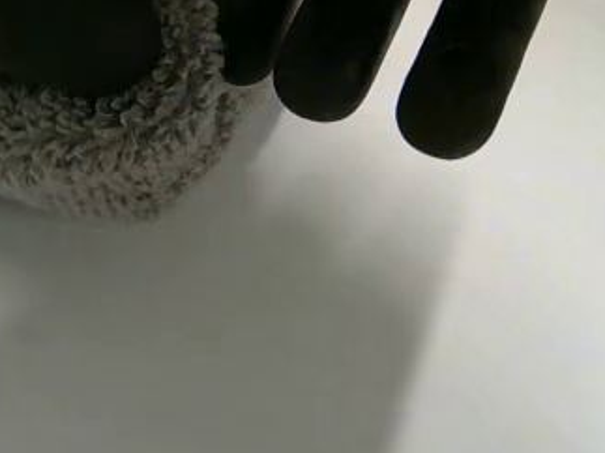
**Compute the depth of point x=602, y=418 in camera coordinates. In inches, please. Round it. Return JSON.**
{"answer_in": 12}

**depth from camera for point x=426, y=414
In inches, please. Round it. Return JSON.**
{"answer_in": 11}

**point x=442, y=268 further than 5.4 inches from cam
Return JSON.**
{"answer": true}

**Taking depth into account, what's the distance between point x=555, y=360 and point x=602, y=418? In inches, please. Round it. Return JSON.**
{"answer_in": 1}

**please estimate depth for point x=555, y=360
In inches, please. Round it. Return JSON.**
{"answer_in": 13}

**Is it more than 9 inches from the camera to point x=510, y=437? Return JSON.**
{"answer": true}

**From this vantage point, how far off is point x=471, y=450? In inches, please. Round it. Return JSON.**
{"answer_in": 11}

